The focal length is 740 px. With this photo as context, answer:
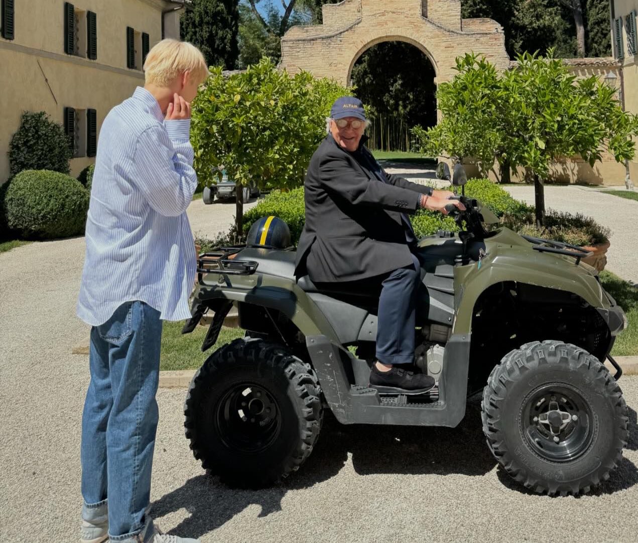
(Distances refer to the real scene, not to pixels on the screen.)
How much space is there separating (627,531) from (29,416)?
12.9 ft

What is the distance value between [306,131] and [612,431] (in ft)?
24.8

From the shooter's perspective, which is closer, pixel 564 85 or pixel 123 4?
pixel 564 85

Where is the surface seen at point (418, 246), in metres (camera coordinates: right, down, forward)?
(0.57, -0.15, 4.24)

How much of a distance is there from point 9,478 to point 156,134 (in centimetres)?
237

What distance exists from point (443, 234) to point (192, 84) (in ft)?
6.43

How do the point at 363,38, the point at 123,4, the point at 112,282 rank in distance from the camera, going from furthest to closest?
the point at 363,38 > the point at 123,4 > the point at 112,282

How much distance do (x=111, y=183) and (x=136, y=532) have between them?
4.79 feet

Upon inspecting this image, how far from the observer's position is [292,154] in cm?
1018

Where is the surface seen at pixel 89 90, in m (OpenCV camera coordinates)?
(-7.05, -5.57, 22.75)

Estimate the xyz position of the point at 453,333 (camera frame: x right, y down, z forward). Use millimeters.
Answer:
(678, 315, 3732)

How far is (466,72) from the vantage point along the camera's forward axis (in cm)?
912

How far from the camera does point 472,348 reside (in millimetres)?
4258

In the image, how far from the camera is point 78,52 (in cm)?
2206

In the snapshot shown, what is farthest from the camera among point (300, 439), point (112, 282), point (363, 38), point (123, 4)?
point (363, 38)

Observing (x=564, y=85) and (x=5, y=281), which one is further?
(x=5, y=281)

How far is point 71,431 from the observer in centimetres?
491

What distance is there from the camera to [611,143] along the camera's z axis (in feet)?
28.0

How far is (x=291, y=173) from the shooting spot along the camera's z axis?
33.3 ft

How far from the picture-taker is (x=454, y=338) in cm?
372

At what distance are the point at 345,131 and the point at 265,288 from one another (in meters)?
0.92

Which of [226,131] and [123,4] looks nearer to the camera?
[226,131]

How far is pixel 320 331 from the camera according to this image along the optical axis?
12.6ft
